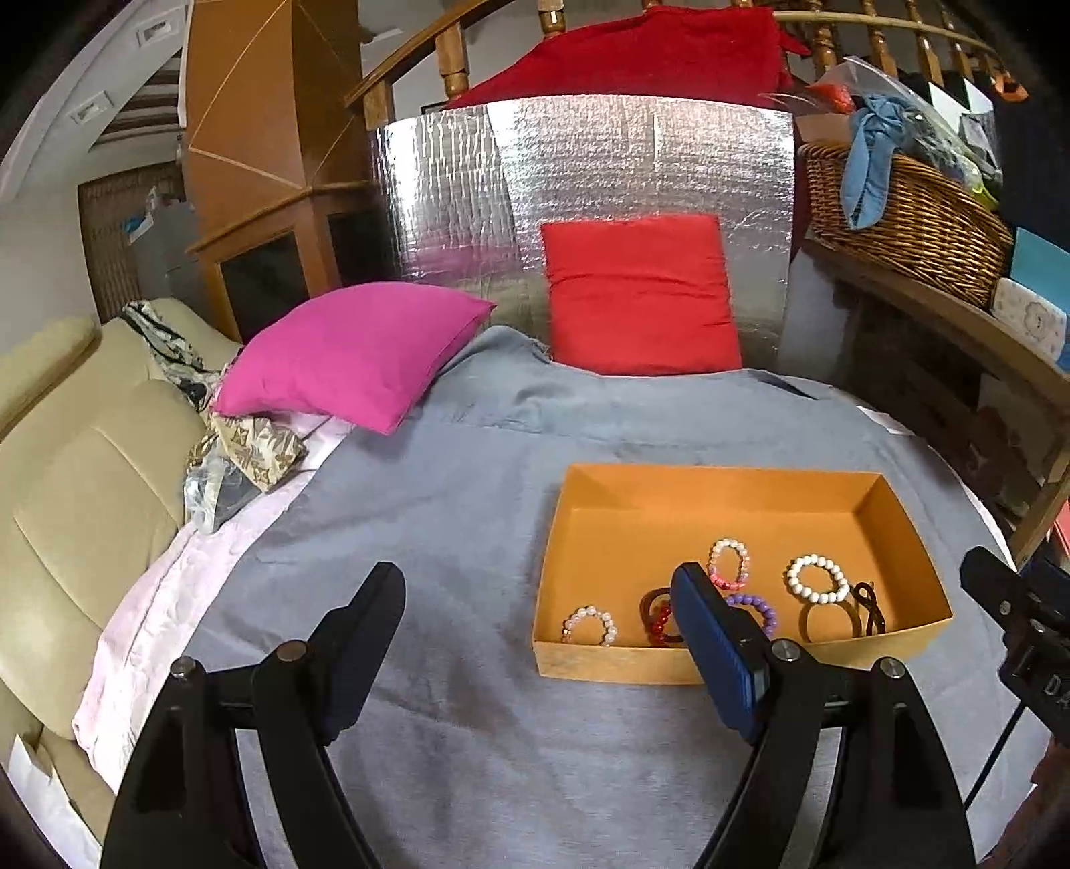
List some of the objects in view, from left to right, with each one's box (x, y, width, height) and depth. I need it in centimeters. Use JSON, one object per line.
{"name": "magenta pillow", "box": [214, 282, 280, 152], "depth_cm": 48.5}
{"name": "silver foil sheet", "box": [372, 96, 422, 272], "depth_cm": 80.3}
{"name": "orange open box", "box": [532, 464, 420, 220], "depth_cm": 40.5}
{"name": "red pillow", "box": [541, 214, 201, 161], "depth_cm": 77.2}
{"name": "white bead bracelet", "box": [562, 606, 55, 40], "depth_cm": 31.0}
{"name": "purple bead bracelet", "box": [724, 594, 54, 44], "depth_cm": 29.1}
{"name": "white bead bracelet", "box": [786, 553, 65, 52], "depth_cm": 28.1}

